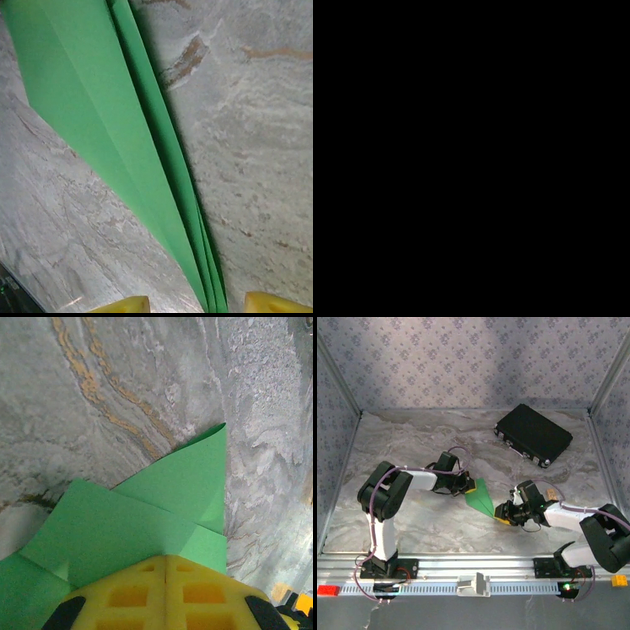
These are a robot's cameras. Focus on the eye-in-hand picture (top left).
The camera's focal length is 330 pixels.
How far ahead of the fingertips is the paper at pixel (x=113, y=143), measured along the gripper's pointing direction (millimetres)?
43 mm in the pointing direction.
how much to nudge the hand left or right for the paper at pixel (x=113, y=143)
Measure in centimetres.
Best guess: 3.0 cm left.
